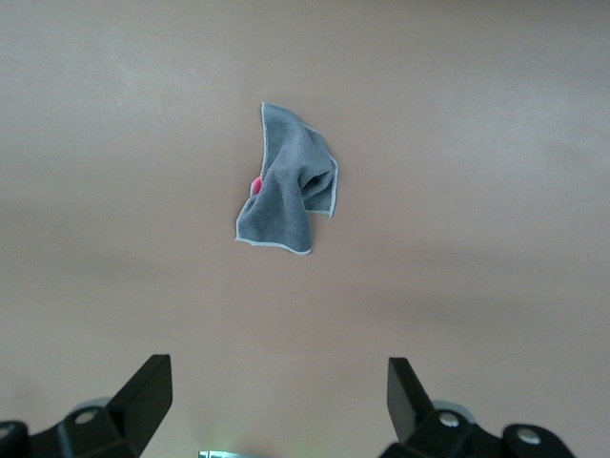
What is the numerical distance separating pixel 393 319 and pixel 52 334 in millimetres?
575

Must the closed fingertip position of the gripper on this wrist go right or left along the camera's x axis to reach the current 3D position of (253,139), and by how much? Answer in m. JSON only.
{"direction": "left", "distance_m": 0.071}

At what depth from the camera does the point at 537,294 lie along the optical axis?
0.60 meters

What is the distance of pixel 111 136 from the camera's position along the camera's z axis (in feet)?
1.81

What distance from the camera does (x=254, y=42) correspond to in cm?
52.4

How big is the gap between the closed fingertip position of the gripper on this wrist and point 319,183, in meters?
0.41

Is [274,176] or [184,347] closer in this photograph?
[274,176]

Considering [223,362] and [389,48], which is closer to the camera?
[389,48]

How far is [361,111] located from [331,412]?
51.0cm

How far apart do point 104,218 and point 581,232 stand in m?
0.75

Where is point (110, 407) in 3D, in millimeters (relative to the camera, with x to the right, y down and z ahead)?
(-62, 55, 114)

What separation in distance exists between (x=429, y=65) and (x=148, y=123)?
0.42m

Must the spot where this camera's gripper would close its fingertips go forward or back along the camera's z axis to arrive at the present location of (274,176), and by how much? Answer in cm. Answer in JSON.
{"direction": "forward", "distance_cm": 36.7}

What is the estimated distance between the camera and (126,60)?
528 millimetres

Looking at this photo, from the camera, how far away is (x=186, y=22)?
518 mm

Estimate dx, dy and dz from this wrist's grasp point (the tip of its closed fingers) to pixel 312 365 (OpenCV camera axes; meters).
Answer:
(0.019, 0.172, 0.466)

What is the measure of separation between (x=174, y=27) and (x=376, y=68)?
0.29 meters

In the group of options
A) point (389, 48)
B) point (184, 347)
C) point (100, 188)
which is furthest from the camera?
point (184, 347)

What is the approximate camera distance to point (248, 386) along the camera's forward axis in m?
0.64

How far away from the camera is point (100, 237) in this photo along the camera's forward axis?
23.01 inches

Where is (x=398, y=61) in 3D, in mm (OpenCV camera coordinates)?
(132, -243, 528)

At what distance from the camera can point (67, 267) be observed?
59.5cm

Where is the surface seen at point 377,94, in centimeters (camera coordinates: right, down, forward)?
(10.3, -19.9, 54.0)

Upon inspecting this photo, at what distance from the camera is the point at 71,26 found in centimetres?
51.8

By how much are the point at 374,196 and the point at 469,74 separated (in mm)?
221

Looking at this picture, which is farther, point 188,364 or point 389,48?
point 188,364

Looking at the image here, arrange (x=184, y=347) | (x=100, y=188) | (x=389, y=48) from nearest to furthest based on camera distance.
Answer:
1. (x=389, y=48)
2. (x=100, y=188)
3. (x=184, y=347)
